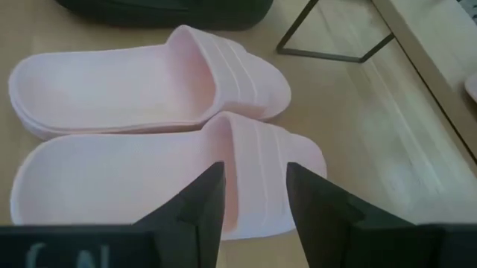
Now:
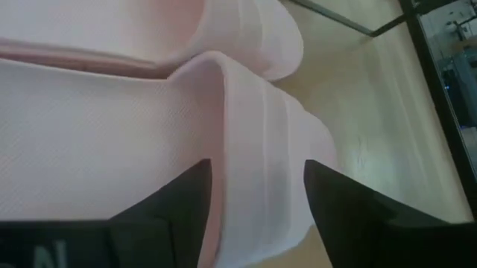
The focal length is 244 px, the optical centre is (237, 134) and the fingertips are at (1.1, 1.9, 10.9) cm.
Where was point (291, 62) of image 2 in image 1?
[282, 103]
